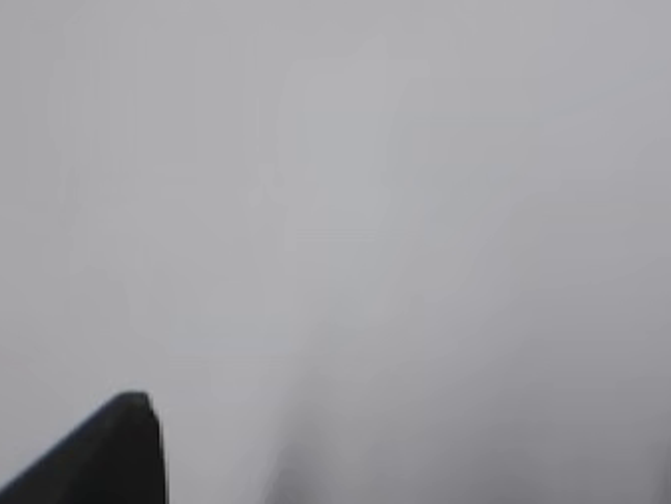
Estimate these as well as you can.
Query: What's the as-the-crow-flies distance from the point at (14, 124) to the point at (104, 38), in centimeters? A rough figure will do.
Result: ~4 cm.
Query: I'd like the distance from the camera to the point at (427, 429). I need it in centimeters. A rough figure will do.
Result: ~18 cm.
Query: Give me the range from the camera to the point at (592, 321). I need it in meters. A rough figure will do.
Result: ~0.19 m.
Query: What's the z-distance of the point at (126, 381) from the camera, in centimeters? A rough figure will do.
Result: ~20 cm.
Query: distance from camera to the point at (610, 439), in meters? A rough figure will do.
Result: ~0.17 m.
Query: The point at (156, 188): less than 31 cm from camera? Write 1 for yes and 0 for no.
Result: 1
